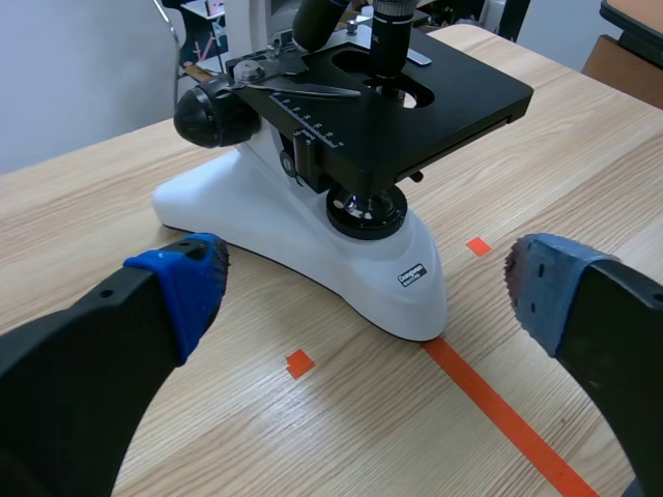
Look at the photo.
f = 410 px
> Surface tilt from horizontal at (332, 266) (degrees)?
81
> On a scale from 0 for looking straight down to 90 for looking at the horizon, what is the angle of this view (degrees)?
41
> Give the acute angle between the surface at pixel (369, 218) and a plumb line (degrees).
66
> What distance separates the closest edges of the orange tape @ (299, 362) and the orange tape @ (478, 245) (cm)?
20
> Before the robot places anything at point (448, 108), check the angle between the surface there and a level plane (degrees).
2
